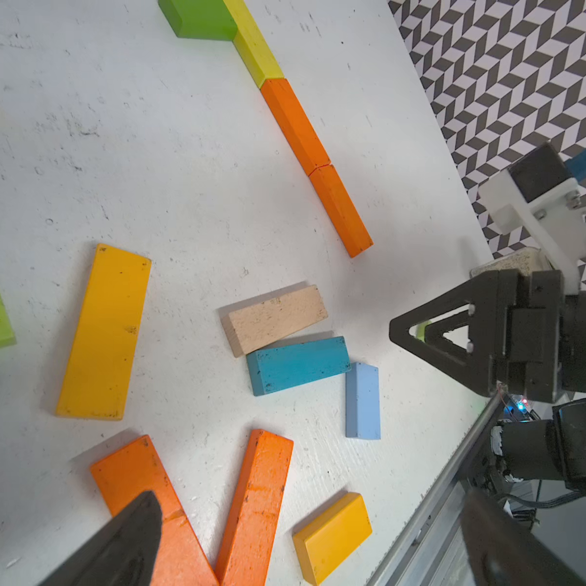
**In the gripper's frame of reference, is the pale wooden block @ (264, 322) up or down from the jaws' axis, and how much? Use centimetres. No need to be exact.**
down by 3

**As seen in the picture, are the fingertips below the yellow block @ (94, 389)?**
yes

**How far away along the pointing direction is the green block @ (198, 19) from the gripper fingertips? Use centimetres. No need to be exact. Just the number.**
29

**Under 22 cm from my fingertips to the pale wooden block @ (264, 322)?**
yes

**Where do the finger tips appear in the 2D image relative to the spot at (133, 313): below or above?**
below

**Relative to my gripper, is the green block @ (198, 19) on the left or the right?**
left

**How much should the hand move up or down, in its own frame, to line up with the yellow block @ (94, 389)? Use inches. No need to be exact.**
down by 1

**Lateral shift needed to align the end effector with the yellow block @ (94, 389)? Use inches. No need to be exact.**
left by 4

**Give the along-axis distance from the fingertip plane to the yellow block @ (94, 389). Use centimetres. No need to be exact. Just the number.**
7

